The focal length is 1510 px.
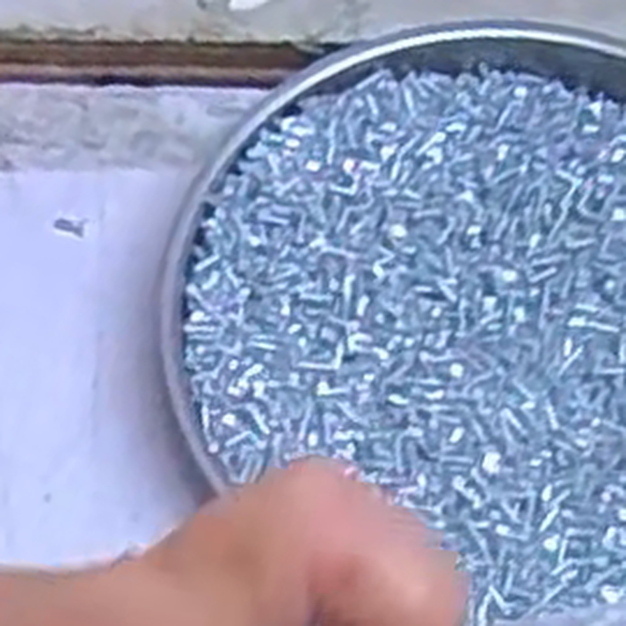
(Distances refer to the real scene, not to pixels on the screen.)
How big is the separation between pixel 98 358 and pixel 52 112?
0.064 meters

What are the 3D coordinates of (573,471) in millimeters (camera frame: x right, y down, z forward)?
(50, 30, 286)

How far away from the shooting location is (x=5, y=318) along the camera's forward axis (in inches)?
12.53

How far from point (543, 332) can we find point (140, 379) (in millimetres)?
82

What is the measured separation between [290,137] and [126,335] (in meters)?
0.052

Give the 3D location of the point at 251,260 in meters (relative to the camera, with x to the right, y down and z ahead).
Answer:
(-0.012, -0.010, 0.302)

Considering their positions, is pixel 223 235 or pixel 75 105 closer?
pixel 223 235

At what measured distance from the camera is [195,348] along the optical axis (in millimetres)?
296

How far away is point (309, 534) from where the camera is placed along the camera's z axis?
0.576ft

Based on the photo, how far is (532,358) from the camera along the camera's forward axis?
299mm

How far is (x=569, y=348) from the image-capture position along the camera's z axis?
0.983 feet

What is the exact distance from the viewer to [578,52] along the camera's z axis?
332mm

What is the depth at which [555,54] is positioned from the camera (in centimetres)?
33.3

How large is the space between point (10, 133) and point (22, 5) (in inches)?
1.10

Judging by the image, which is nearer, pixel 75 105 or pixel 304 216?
pixel 304 216

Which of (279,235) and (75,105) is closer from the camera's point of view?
(279,235)

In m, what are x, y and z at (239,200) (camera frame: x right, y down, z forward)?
(-0.014, -0.022, 0.306)

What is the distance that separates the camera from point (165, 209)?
330 millimetres

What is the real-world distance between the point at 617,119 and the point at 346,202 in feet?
0.210

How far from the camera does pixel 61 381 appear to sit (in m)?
0.314

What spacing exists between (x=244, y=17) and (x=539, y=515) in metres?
0.134
